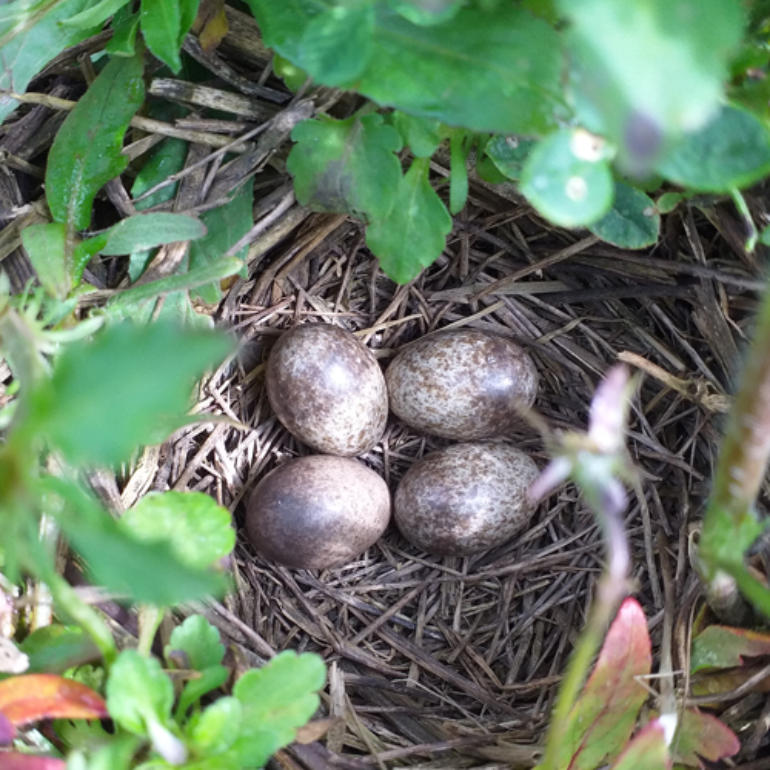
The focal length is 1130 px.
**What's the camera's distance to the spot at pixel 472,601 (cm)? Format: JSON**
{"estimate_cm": 18.2}

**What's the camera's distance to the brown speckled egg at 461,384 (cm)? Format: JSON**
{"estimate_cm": 18.0}

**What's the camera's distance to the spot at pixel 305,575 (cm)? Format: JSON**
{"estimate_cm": 18.0}

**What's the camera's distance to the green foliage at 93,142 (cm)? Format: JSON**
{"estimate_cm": 14.7}

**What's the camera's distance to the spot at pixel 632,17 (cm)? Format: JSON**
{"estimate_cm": 9.0}

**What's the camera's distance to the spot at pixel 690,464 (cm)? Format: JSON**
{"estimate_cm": 16.6}

